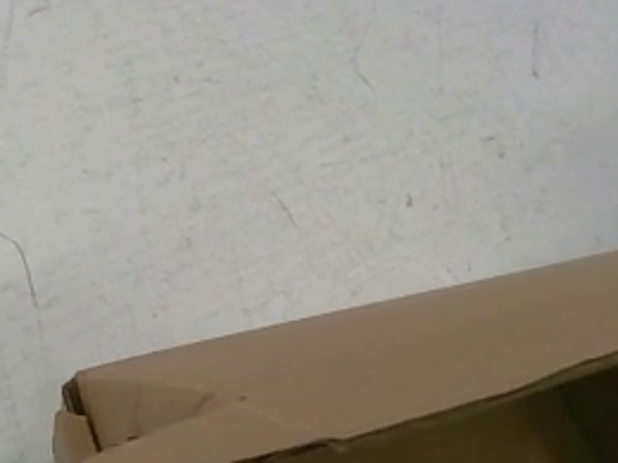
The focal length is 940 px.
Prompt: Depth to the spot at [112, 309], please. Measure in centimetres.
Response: It's roughly 20.6 centimetres from the lens.

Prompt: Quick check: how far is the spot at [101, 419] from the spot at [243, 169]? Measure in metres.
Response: It's about 0.087 metres.

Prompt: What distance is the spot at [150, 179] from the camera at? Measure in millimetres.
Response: About 228 millimetres from the camera.

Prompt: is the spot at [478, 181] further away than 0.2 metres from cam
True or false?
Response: True.

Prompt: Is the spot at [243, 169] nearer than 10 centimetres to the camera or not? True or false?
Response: False.

